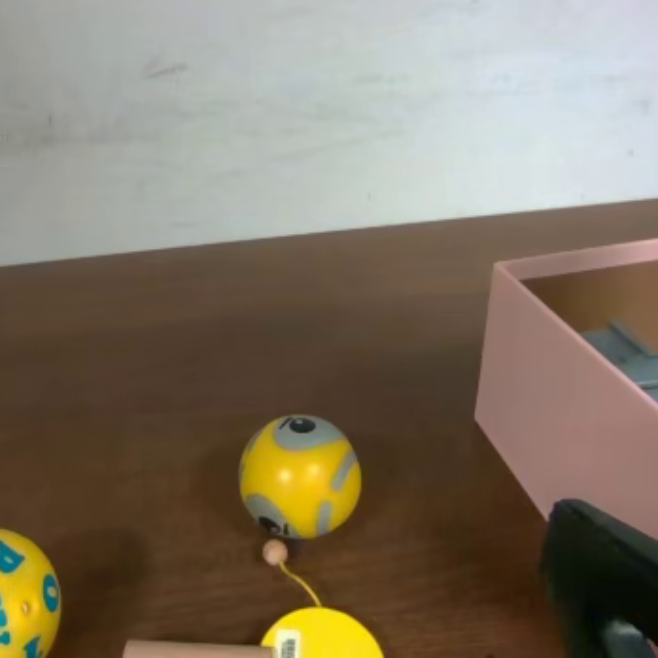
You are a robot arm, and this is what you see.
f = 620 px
Query: Could a parallel gripper set to 5.3 inches close around the yellow-and-grey ball near (299, 467)?
Result: yes
Query: What depth would a depth sensor at the camera report for the yellow-and-grey ball near (299, 467)?
Result: approx. 11 inches
